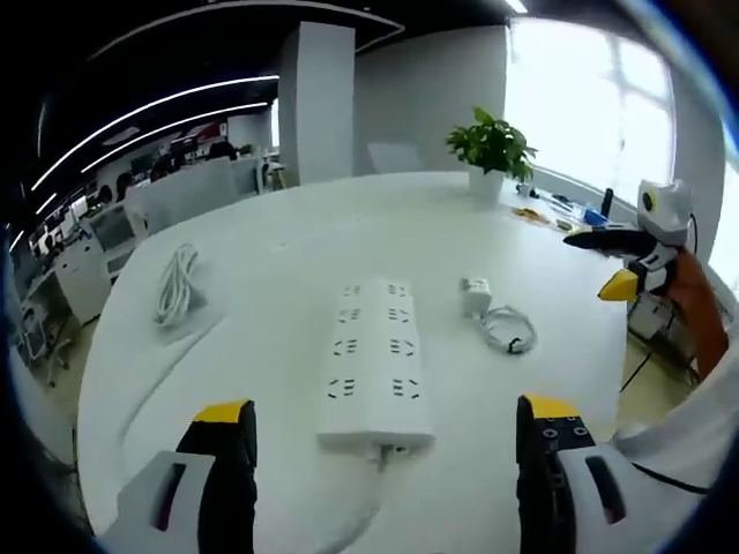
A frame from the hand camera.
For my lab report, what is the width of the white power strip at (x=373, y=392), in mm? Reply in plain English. Measured across, the white power strip at (x=373, y=392) comes to 87 millimeters.
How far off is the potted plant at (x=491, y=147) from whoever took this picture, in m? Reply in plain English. The distance between the lens and the potted plant at (x=491, y=147) is 0.696 meters.
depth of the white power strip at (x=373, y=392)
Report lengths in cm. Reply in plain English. The white power strip at (x=373, y=392) is at a depth of 17.9 centimeters.
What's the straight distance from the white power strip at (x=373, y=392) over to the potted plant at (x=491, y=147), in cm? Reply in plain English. A string stretched from the white power strip at (x=373, y=392) to the potted plant at (x=491, y=147) would measure 87.5 centimeters.
